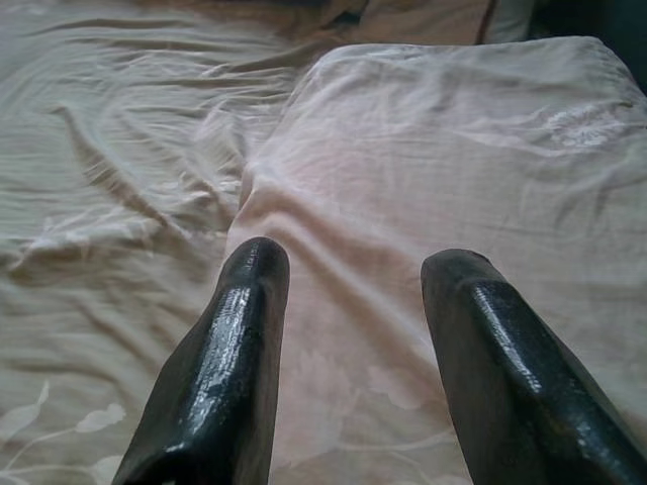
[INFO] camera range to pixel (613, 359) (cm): 20.0
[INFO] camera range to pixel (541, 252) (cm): 25.1
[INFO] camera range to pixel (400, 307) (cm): 22.7
